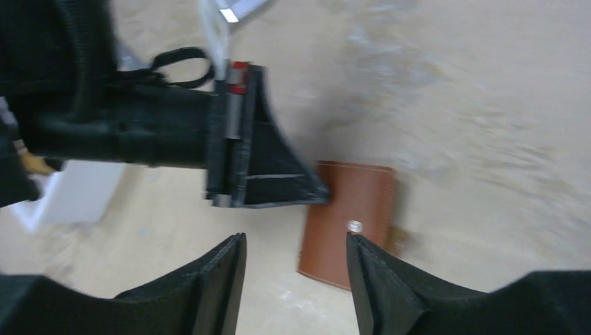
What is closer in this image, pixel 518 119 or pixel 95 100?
pixel 95 100

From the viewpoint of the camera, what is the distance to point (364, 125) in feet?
0.93

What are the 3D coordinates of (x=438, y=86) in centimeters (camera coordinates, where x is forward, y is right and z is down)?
(26.2, 11.9, -7.4)

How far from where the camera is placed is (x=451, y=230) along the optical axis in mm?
244

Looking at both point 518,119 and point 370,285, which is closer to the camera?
point 370,285

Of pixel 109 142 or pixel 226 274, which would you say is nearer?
pixel 226 274

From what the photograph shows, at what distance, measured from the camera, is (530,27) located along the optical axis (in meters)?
0.24

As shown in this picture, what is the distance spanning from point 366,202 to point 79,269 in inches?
16.30

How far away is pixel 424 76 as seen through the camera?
0.876ft

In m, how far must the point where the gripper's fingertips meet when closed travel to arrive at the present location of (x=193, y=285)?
0.08

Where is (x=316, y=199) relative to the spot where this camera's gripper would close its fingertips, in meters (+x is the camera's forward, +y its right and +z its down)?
(0.103, 0.014, -0.003)

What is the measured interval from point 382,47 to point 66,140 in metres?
0.26

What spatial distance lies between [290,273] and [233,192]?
4.89 inches

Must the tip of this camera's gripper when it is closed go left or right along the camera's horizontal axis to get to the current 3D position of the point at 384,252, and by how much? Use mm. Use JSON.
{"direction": "right", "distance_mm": 30}

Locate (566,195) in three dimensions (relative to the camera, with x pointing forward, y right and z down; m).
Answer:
(0.217, 0.193, 0.017)

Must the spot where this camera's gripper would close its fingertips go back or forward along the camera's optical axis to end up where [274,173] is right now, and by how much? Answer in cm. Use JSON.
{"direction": "forward", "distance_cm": 8.2}

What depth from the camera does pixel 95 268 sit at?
1.325ft

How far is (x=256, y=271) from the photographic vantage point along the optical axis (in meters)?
0.31

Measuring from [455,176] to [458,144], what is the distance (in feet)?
0.09

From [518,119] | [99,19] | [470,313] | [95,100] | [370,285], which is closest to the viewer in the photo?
[470,313]

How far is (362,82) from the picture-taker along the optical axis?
28.9 cm

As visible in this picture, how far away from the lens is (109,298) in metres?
0.04

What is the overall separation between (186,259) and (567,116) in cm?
38.0

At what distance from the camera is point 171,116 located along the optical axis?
19.0 cm

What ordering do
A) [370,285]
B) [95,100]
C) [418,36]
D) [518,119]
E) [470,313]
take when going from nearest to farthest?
[470,313], [370,285], [95,100], [518,119], [418,36]

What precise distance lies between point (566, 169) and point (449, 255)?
10.5cm

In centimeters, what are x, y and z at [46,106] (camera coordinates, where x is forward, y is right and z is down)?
(16.8, -14.3, -3.7)
